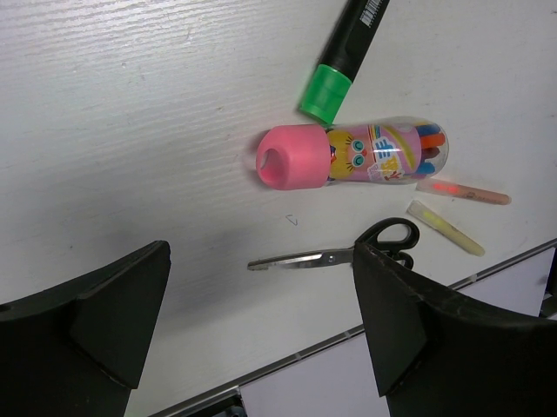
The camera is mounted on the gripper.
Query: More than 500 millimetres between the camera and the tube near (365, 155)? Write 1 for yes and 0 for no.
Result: 0
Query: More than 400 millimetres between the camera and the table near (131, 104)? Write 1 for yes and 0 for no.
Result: 0
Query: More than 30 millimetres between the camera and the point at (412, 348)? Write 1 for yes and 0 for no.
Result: 1
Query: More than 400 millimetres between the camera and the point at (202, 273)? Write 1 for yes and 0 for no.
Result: 0
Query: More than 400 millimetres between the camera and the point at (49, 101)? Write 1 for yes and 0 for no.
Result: 0
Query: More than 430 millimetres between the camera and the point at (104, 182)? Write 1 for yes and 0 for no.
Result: 0
